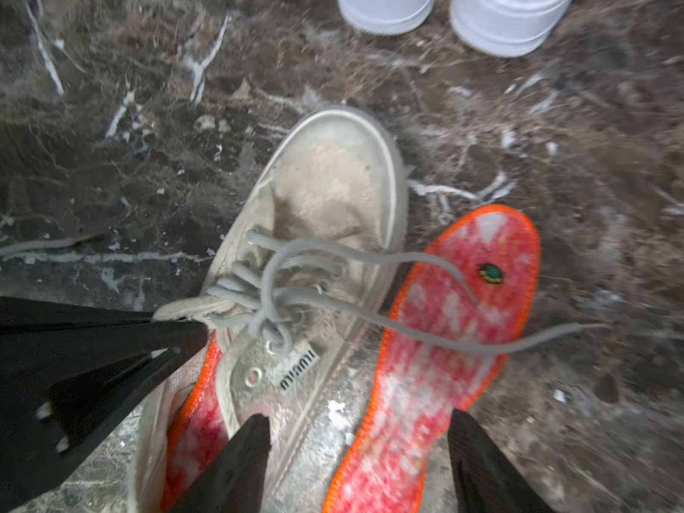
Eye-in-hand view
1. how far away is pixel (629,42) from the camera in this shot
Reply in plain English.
About 202 mm from the camera.
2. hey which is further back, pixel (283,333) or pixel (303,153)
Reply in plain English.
I think pixel (303,153).
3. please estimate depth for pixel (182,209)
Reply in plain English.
It's about 222 mm away.
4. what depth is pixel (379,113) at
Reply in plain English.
215 mm or so.
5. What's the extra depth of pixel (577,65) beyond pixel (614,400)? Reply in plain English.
About 28 mm.
